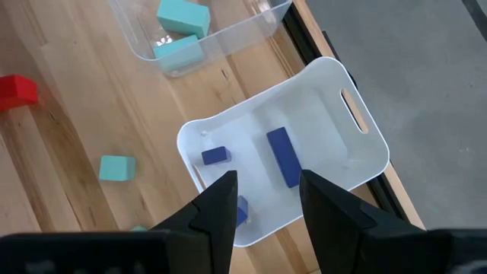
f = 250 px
Suppose the purple block @ (278, 138) got nudged directly away from the red block @ (17, 87). Would it move to the left or right in the image?
right

Suppose a light puff of air blows the purple block @ (278, 138) slightly toward the camera's left. Do the purple block @ (278, 138) and the red block @ (17, 87) end up further apart or closer together?
closer together

If the items were listed from top to bottom as they appear in the image, would the teal cube @ (117, 166) come after the red block @ (17, 87)?
yes

